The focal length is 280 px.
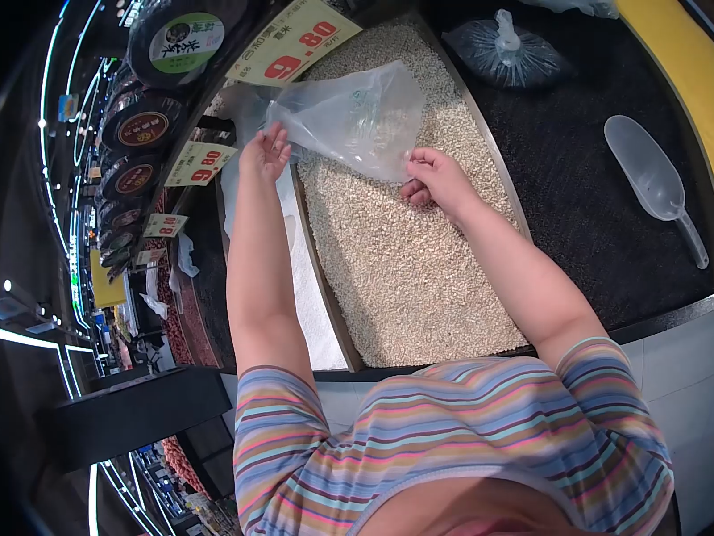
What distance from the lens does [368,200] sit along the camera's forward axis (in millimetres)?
433

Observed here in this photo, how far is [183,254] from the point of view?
3.003ft

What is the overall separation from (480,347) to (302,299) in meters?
0.423

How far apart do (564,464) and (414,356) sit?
0.397m

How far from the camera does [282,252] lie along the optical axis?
0.373 metres

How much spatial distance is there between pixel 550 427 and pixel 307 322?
0.587 m

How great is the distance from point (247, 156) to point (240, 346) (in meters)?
0.278

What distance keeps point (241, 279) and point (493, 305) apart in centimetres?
38.3

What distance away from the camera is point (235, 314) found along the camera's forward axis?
0.321 meters

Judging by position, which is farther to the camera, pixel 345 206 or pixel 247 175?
pixel 345 206

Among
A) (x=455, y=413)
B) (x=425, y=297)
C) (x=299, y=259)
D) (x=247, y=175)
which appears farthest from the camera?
(x=299, y=259)

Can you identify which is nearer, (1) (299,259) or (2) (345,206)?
(2) (345,206)

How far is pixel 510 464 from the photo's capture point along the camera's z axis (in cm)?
13.6

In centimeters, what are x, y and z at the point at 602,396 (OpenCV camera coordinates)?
(20.7, 10.9, 14.3)

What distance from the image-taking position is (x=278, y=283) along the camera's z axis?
348 mm

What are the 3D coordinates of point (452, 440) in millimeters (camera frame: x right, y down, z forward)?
(76, 144, 185)

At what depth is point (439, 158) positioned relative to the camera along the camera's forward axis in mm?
342

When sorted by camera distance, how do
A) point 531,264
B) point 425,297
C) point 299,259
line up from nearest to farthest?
point 531,264 < point 425,297 < point 299,259

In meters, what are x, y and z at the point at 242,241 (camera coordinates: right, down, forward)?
(-0.157, -0.037, 0.351)

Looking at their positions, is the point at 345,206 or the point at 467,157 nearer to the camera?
the point at 467,157

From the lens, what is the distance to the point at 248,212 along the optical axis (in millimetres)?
359

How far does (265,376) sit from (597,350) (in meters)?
0.349

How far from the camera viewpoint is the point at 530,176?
33.4 centimetres
